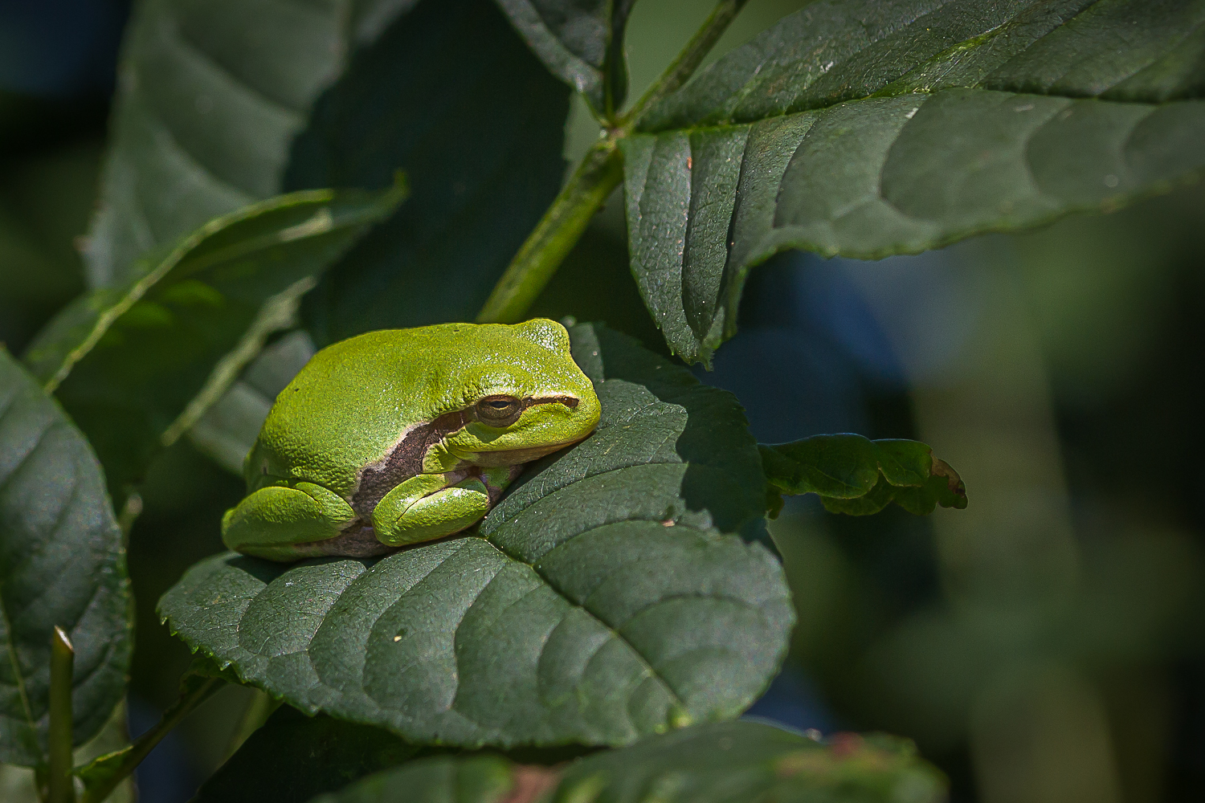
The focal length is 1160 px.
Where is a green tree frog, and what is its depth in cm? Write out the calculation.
Location: (406, 437)
Endpoints: (222, 520), (573, 361)
Size in pixels = sqrt((573 - 222)^2 + (520 - 361)^2) = 385 px
Physical size ≈ 3.9 cm
Distance = focal length * physical size / size in pixels = 1160 * 3.9 / 385 = 11.8 cm
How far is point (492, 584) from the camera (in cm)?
9.4
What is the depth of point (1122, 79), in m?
0.083
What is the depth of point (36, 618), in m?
0.113
